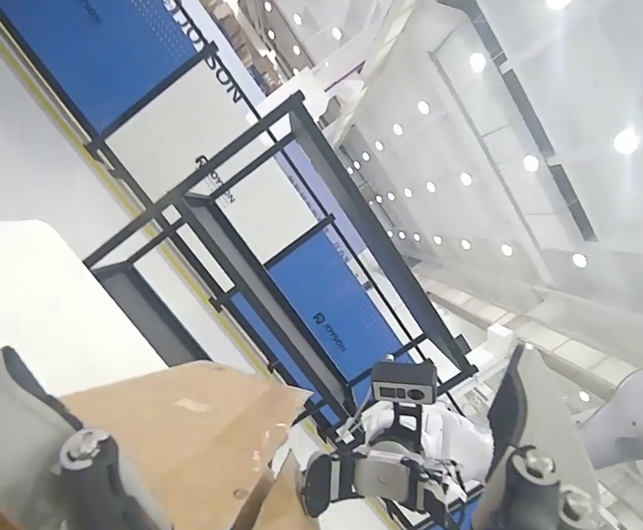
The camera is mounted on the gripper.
### distance camera the spot at (x=438, y=326)
It's roughly 3.4 ft from the lens.

### How much further from the camera does the spot at (x=485, y=81) appear to be than the spot at (x=27, y=433)?
Around 17.8 ft, I think.

### What's the additional depth of the spot at (x=187, y=16) compared with the spot at (x=618, y=429)?
Around 8.0 ft deeper.

### Would you say the spot at (x=23, y=67) lies more than 20 ft from where the camera is? (yes/no)
No.

### Report the depth value at the spot at (x=318, y=276).
Depth: 10.6 ft.

### Compute the norm of the vector from the spot at (x=618, y=429) to the spot at (x=438, y=326).
Roughly 1.8 ft.

